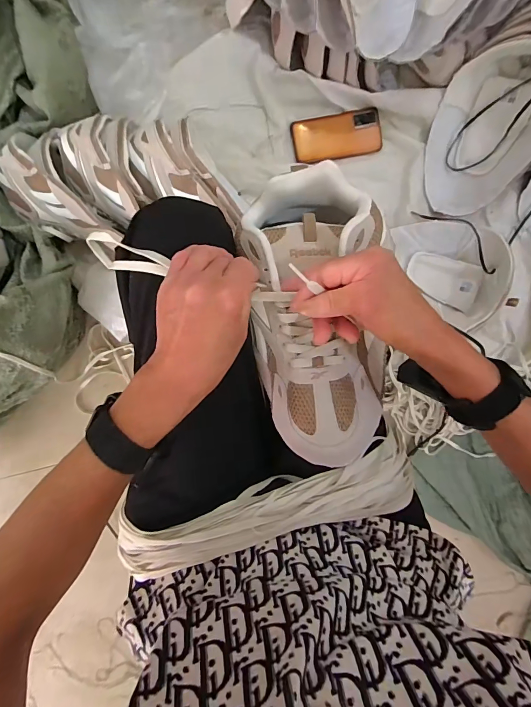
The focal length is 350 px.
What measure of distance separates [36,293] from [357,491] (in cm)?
49.2

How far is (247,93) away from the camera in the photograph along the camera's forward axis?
2.105 ft

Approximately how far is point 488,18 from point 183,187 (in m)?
0.531

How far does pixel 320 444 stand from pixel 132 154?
47.1cm

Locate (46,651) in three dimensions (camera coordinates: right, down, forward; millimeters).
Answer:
(-451, 614, 730)

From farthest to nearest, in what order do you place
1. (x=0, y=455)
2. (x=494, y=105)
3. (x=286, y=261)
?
(x=0, y=455)
(x=494, y=105)
(x=286, y=261)

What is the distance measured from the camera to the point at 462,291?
0.686 meters

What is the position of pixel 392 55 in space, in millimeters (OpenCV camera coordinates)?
(201, -472, 560)

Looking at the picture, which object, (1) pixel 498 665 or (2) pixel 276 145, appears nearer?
(1) pixel 498 665

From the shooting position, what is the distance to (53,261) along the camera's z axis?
0.527m

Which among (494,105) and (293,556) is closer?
(293,556)

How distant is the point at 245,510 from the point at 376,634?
145 mm

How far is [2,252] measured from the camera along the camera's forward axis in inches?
21.43

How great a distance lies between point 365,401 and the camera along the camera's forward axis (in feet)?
1.109

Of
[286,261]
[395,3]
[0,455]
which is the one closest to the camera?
[286,261]

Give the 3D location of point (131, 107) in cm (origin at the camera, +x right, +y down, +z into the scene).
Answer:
(-22.7, -41.5, 59.7)

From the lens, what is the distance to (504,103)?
0.600 meters

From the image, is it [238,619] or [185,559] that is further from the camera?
[185,559]

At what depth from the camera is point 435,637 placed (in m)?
0.234

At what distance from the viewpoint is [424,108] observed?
63.5 centimetres

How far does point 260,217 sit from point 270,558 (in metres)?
0.321

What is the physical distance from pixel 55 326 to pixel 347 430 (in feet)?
1.520

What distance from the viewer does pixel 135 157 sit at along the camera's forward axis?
0.503 metres
